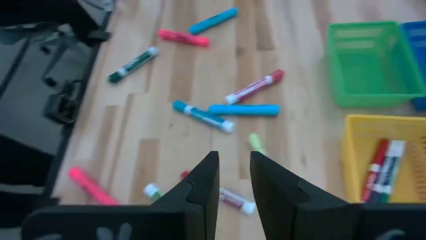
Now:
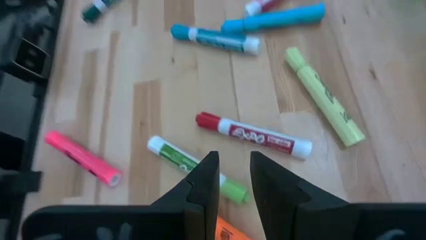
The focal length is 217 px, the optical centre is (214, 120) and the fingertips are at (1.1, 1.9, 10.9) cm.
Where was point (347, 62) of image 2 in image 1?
[288, 149]
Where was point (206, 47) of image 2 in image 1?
[196, 120]
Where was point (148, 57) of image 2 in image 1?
[153, 120]
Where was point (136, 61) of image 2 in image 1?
[144, 121]
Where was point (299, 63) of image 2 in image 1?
[257, 146]
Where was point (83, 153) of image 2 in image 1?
[95, 188]
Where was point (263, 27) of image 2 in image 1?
[237, 114]
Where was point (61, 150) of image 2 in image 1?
[79, 184]
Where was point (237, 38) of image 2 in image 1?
[218, 120]
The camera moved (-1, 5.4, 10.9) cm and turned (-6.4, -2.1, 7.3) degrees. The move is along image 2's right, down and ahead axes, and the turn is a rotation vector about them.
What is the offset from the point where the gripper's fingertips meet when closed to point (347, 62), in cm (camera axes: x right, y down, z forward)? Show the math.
Match in image 1: (288, 149)
Lens distortion: small
Without the rotation = (288, 149) rotated by (6.4, 2.1, -7.3) degrees = (298, 115)
Disparity in y = 115 - 62 = 53 px
Pixels from centre = 115 - 120 = -5 px
Depth = (focal length * move down - pixels from centre * move ahead) / disparity = (217 * 5.4 - (-5) * 10.9) / 53 = (1171.8 - (-54.5)) / 53 = 1226.3 / 53 = 23.1 cm
Right of the camera ≈ 14.4 cm
Down from the camera ≈ -6.3 cm
From the fingertips = (right, down, depth) - fingertips = (14.4, -6.3, 23.1) - (1.1, 1.9, 10.9) = (13.3, -8.2, 12.2) cm
Between the fingers? no
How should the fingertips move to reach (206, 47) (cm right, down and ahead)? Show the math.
Match in image 1: (196, 120)
Lens distortion: small
Without the rotation = (196, 120) rotated by (6.4, 2.1, -7.3) degrees = (202, 98)
Disparity in y = 98 - 47 = 51 px
Pixels from centre = 98 - 120 = -22 px
Depth = (focal length * move down - pixels from centre * move ahead) / disparity = (217 * 5.4 - (-22) * 10.9) / 51 = (1171.8 - (-239.8)) / 51 = 1411.6 / 51 = 27.7 cm
Right of the camera = (x - centre x) * depth / focal length = (206 - 214) * 27.7 / 217 = -1.0 cm
Down from the camera = (y - centre y) * depth / focal length = (47 - 120) * 27.7 / 217 = -9.3 cm
From the fingertips = (right, down, depth) - fingertips = (-1.0, -9.3, 27.7) - (1.1, 1.9, 10.9) = (-2.1, -11.2, 16.8) cm
Between the fingers? no
